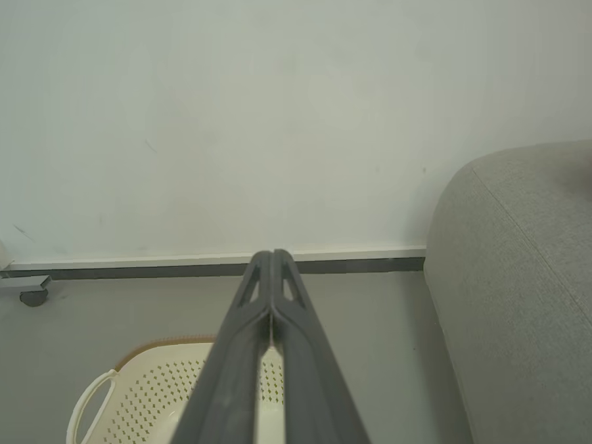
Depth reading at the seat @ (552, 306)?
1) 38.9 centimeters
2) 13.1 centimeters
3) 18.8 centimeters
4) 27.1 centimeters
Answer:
4
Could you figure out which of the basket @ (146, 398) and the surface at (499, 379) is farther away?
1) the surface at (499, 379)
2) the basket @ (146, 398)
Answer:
2
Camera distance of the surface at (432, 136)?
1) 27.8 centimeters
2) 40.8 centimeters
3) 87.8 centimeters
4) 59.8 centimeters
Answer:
4
